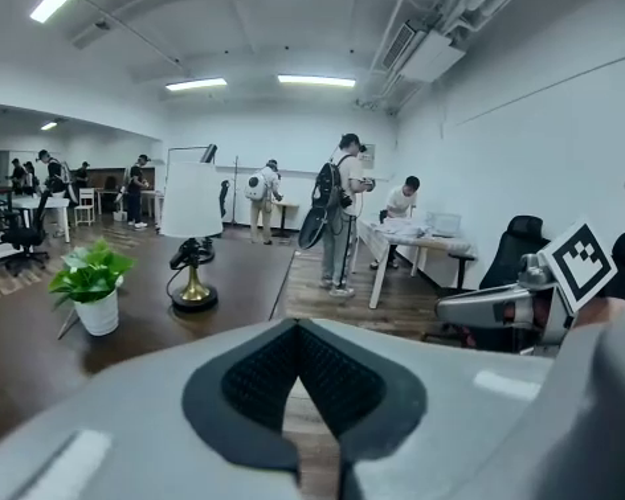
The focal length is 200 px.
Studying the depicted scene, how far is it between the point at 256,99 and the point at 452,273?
183.16 inches

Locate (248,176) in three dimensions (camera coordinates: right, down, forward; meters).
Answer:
(-1.390, -1.585, 3.997)

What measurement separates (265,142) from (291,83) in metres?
1.301

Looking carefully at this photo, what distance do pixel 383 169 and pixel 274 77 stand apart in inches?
110.71

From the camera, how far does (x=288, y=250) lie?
1.038 meters

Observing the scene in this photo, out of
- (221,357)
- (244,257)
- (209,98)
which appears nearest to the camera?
(221,357)

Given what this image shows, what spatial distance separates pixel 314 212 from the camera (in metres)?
1.834

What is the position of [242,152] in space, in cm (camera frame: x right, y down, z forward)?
(-148.3, -207.7, 379.8)

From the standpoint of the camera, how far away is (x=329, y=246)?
205.7 centimetres

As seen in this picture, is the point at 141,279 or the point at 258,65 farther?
the point at 258,65

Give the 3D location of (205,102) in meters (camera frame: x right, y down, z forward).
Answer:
(-2.385, -3.299, 3.383)

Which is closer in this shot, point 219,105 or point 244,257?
point 244,257

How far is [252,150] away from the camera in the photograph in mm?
3778

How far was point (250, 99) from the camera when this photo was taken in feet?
11.229

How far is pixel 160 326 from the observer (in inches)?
15.03

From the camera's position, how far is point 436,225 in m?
1.825

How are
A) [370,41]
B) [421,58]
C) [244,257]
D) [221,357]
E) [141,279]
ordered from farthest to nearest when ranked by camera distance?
[370,41] > [421,58] > [244,257] > [141,279] > [221,357]

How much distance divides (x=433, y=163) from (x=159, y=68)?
16.201 ft

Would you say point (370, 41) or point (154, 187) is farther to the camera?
point (154, 187)

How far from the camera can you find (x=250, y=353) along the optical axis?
7.6 centimetres

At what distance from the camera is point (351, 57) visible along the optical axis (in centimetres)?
224.5

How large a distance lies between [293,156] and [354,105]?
5.582 feet

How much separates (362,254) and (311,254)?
2.984 ft
